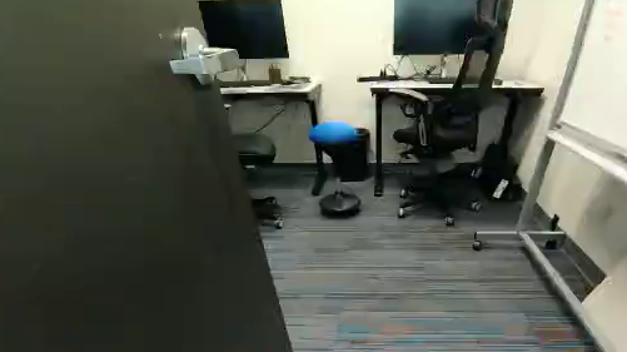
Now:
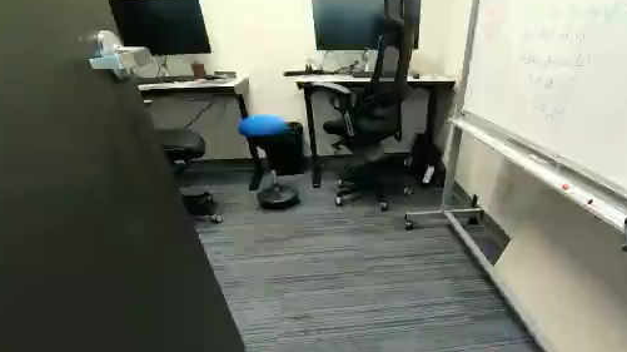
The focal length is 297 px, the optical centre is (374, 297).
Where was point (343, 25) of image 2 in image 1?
[425, 28]
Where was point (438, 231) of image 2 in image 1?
[511, 254]
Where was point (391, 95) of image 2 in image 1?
[467, 103]
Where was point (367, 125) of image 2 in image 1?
[442, 135]
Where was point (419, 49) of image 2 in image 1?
[505, 53]
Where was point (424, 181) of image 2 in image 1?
[495, 195]
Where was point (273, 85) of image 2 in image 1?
[346, 91]
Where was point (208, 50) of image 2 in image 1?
[286, 55]
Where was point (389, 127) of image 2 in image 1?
[466, 137]
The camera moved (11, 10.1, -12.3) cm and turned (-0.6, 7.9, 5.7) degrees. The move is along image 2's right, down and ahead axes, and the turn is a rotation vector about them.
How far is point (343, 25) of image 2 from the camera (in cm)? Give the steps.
In image 1: (425, 28)
Lens distortion: small
Without the rotation = (425, 28) rotated by (0.6, -7.9, -5.7) degrees = (357, 23)
Disparity in x = 357 − 343 = 14 px
Pixels from centre = 357 − 374 = -17 px
Depth = (focal length × move right − pixels from centre × move ahead) / disparity = (297 × 11 − (-17) × (-12.3)) / 14 = (3267 − 209.1) / 14 = 3057.9 / 14 = 218.4 cm
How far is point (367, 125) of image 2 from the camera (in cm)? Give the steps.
In image 1: (442, 135)
Lens distortion: small
Without the rotation = (442, 135) rotated by (0.6, -7.9, -5.7) degrees = (384, 130)
Disparity in x = 384 − 367 = 17 px
Pixels from centre = 384 − 374 = 10 px
Depth = (focal length × move right − pixels from centre × move ahead) / disparity = (297 × 11 − 10 × (-12.3)) / 17 = (3267 − (-123)) / 17 = 3390 / 17 = 199.4 cm
